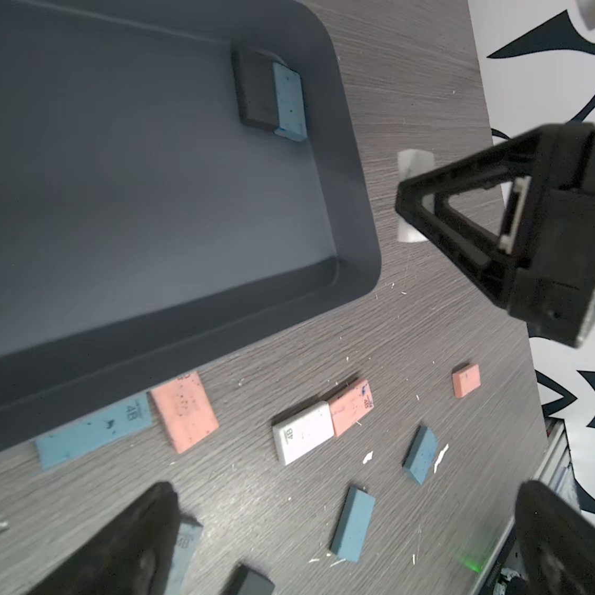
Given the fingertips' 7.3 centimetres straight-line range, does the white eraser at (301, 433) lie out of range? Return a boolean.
True
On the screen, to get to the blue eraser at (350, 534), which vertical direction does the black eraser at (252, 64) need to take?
Down.
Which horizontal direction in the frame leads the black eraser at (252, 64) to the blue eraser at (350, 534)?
Right.
